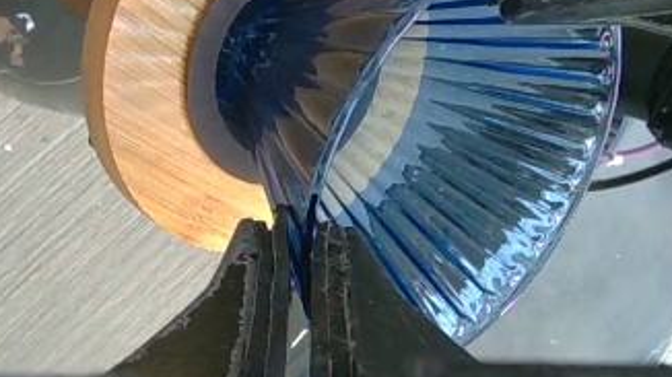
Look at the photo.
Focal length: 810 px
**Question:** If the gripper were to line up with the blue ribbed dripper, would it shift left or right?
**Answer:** right

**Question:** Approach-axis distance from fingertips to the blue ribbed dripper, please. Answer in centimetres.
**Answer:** roughly 5.9 centimetres

